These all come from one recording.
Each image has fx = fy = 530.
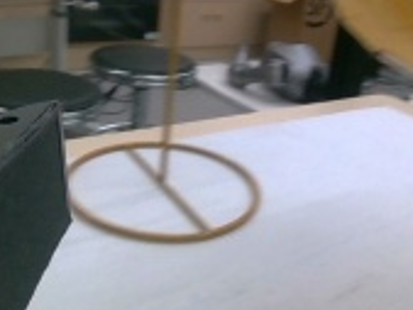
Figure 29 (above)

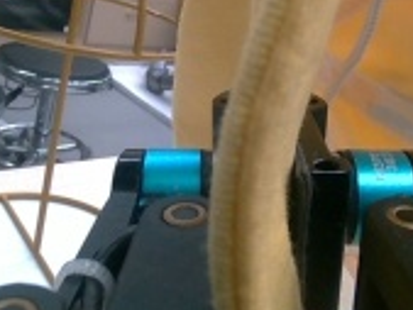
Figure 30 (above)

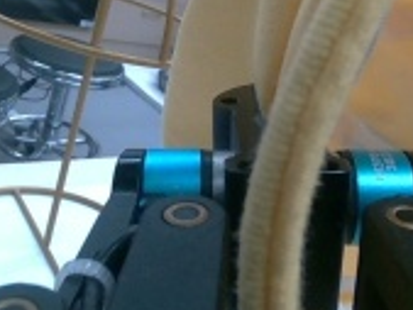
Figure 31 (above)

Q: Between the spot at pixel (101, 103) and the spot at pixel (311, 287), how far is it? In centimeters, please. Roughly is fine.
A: Roughly 239 centimeters
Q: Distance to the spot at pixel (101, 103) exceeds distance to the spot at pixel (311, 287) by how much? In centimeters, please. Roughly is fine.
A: Roughly 232 centimeters
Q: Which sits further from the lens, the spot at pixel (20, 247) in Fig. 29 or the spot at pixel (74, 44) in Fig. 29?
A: The spot at pixel (74, 44) in Fig. 29
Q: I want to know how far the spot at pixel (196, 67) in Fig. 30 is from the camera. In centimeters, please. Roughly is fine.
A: Roughly 17 centimeters
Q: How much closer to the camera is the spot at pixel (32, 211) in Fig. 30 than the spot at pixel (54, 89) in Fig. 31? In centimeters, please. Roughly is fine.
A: 112 centimeters
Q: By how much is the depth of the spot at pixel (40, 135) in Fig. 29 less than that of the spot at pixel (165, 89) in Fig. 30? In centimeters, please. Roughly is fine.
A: 258 centimeters
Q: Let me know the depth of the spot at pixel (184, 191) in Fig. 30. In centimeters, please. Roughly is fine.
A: Roughly 9 centimeters
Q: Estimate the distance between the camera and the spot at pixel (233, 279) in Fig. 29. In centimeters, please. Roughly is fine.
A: Roughly 34 centimeters
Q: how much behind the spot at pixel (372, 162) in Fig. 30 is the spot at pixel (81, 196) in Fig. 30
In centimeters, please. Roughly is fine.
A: Roughly 39 centimeters
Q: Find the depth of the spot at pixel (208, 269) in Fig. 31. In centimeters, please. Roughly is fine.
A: Roughly 6 centimeters
